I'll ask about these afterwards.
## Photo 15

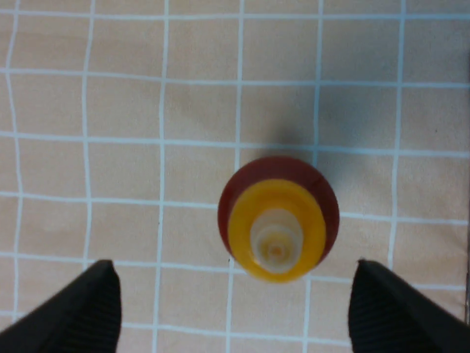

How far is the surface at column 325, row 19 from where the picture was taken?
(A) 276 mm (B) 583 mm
A
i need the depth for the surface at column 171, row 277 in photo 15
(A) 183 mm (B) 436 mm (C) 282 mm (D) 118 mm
C
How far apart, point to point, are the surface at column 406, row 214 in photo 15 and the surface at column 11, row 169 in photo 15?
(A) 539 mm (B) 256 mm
B
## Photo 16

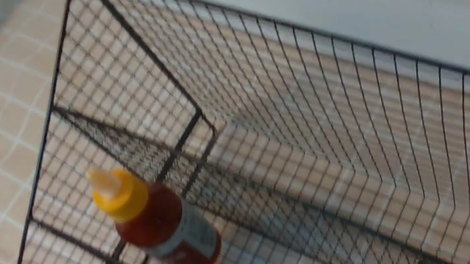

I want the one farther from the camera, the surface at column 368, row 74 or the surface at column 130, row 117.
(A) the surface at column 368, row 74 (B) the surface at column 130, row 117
B
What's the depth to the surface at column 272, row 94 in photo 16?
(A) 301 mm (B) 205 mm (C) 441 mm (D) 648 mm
D
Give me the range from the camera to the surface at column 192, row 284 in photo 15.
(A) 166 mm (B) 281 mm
B
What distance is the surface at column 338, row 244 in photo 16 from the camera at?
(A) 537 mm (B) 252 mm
A
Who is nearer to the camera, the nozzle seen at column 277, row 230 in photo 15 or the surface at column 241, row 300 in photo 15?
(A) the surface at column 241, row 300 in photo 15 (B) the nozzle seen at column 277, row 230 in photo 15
B
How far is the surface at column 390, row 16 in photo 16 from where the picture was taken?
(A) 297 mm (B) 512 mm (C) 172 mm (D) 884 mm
B
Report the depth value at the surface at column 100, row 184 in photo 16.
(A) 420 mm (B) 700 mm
A
